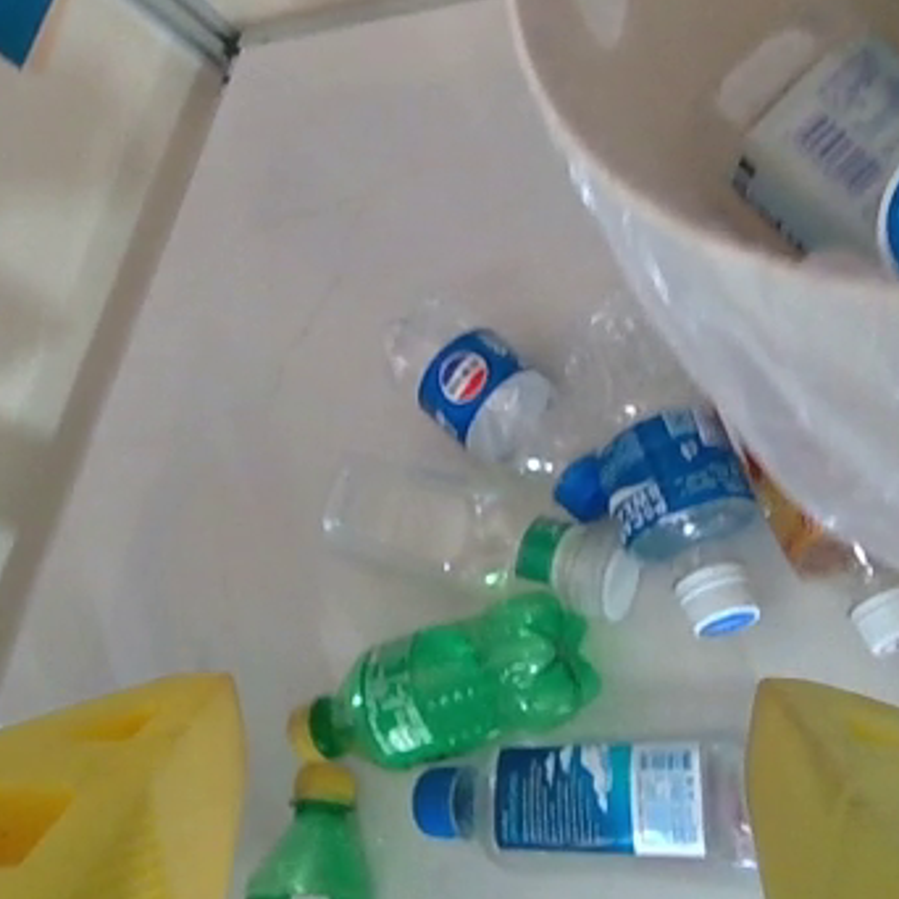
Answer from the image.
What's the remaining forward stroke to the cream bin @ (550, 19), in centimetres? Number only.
19.7

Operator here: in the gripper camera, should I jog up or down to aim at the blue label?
down

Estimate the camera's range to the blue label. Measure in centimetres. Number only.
40.6

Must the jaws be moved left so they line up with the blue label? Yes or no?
no

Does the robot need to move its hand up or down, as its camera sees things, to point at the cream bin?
up

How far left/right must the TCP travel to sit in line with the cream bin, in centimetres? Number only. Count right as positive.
1.4

